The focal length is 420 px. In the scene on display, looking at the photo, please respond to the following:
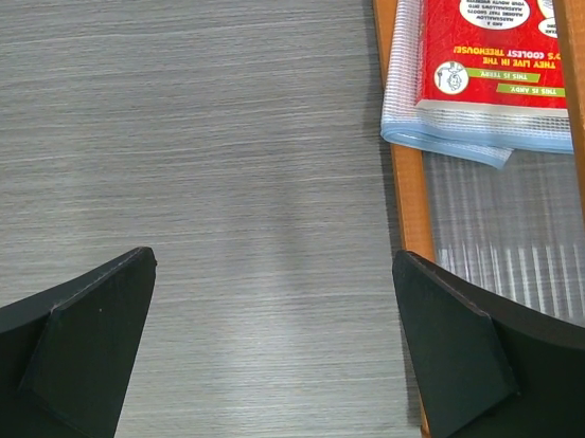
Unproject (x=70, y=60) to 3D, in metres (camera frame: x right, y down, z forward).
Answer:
(-0.179, -0.128, 0.323)

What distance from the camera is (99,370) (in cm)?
10.5

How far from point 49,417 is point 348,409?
0.271 m

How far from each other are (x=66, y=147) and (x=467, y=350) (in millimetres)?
328

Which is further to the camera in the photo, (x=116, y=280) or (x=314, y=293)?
(x=314, y=293)

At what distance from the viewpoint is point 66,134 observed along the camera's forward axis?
322 millimetres

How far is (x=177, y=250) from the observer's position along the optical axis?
32.0 centimetres

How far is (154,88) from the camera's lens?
1.057 ft

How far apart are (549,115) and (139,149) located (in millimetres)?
298

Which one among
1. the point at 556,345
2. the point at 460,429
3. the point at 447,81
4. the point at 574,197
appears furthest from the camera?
the point at 574,197

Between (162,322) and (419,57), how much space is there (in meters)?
0.273

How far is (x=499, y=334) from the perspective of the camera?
0.263 ft

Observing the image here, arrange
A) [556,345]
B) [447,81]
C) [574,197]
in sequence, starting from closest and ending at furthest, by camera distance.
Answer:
[556,345]
[447,81]
[574,197]

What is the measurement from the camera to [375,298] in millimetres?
317

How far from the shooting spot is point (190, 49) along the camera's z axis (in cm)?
32.3

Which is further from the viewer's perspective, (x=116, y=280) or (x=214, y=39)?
(x=214, y=39)

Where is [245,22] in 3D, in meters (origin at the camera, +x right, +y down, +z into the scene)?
(-0.038, -0.156, 0.323)

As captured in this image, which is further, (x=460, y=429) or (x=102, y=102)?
(x=102, y=102)

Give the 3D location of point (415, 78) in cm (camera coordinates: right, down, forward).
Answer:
(8.8, -10.0, 29.5)

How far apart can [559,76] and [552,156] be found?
0.062 metres

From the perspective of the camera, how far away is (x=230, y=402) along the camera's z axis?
0.317 m

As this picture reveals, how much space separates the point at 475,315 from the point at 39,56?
371 mm

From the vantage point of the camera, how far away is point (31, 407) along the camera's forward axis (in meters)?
0.076
